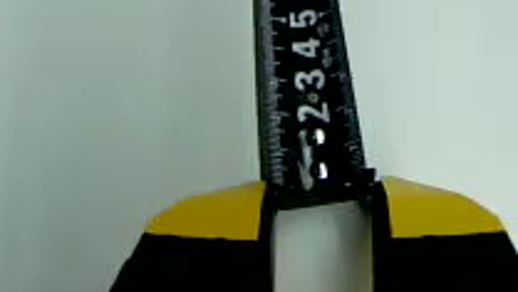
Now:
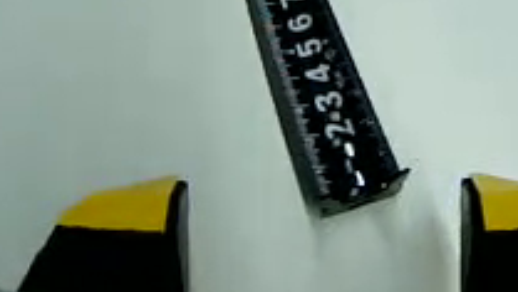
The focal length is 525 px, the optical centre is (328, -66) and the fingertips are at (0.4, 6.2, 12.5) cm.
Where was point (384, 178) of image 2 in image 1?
[350, 174]
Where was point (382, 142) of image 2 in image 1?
[355, 134]
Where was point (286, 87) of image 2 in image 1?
[267, 57]
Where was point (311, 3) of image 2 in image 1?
out of view
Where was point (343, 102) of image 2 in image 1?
[324, 83]
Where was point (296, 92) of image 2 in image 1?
[275, 64]
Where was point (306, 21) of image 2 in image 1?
out of view
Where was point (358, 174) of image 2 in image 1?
[322, 165]
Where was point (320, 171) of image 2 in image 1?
[279, 155]
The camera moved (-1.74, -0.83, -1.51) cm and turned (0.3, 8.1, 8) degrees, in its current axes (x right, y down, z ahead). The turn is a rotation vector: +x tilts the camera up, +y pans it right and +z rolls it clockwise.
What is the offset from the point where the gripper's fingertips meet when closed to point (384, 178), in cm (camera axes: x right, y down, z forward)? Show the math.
In image 1: (350, 174)
Lens distortion: large, but it mostly cancels out here
Corrected for the turn = (350, 174) rotated by (-0.3, -8.1, -8) degrees = (309, 177)
Parallax in x = 309 - 384 = -75 px
Pixels from centre = 309 - 328 = -19 px
Depth = (focal length · move right - pixels from centre · move ahead) / parallax = (525 · (-1.74) - (-19) · (-1.51)) / (-75) = (-913.5 - 28.69) / (-75) = -942.19 / (-75) = 12.6 cm
Right of the camera ≈ 1.5 cm
Down from the camera ≈ 6.4 cm
Offset = (right, down, depth) - fingertips = (1.5, 6.4, 12.6) - (0.4, 6.2, 12.5) = (1.1, 0.2, 0.1) cm
Between the fingers? yes
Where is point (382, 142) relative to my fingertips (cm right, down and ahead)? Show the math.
In image 1: (355, 134)
Lens distortion: large, but it mostly cancels out here
Corrected for the turn = (355, 134) rotated by (-0.3, -8.1, -8) degrees = (309, 136)
Parallax in x = 309 - 382 = -73 px
Pixels from centre = 309 - 328 = -19 px
Depth = (focal length · move right - pixels from centre · move ahead) / parallax = (525 · (-1.74) - (-19) · (-1.51)) / (-73) = (-913.5 - 28.69) / (-73) = -942.19 / (-73) = 12.9 cm
Right of the camera ≈ 1.4 cm
Down from the camera ≈ 5.4 cm
Offset = (right, down, depth) - fingertips = (1.4, 5.4, 12.9) - (0.4, 6.2, 12.5) = (1.0, -0.8, 0.4) cm
Between the fingers? yes
